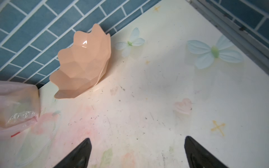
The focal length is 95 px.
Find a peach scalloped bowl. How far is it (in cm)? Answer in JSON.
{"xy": [83, 62], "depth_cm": 39.6}
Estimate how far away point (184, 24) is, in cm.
27.5
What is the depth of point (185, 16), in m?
0.282
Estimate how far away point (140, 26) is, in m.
0.339
